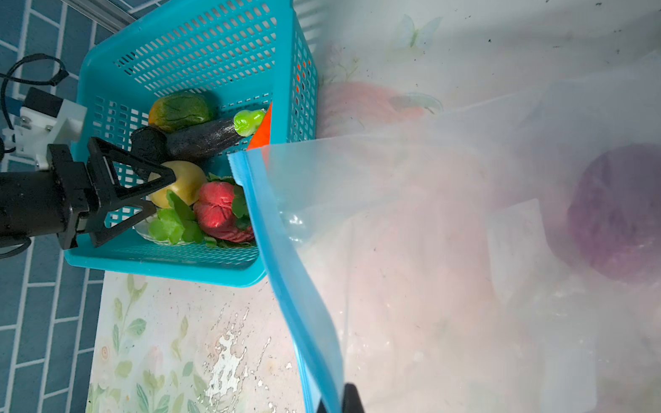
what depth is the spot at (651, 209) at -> I'd estimate 188 millimeters.
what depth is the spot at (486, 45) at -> I'd estimate 263 millimeters.
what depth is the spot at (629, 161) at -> I'd estimate 200 millimeters.
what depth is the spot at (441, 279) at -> I'd estimate 242 millimeters.
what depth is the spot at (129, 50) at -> I'd estimate 383 millimeters.
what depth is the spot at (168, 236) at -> I'd estimate 317 millimeters.
